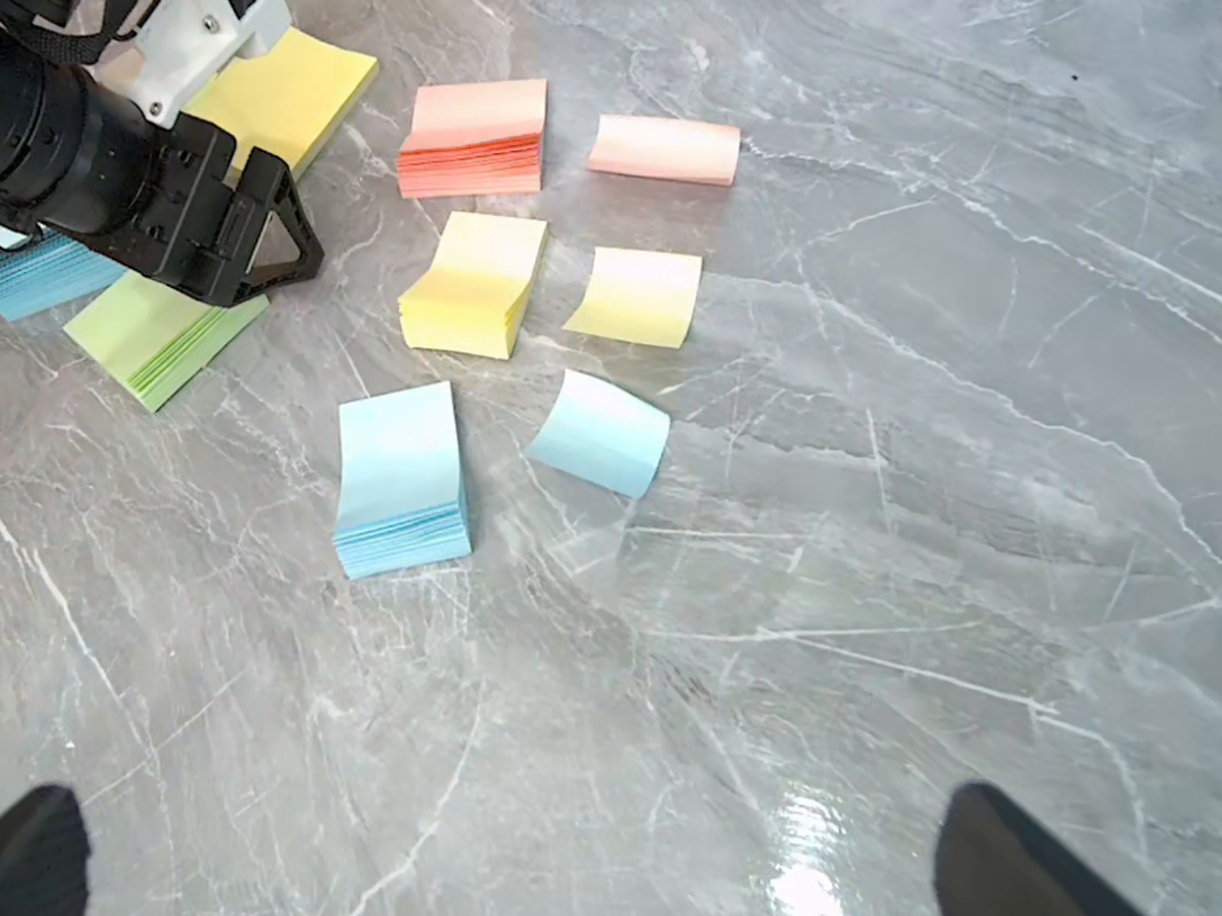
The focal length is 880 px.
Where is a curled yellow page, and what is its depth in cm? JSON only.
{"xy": [639, 301], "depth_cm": 41.6}
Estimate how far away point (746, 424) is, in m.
0.378
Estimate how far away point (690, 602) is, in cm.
34.0
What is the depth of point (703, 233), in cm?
43.9
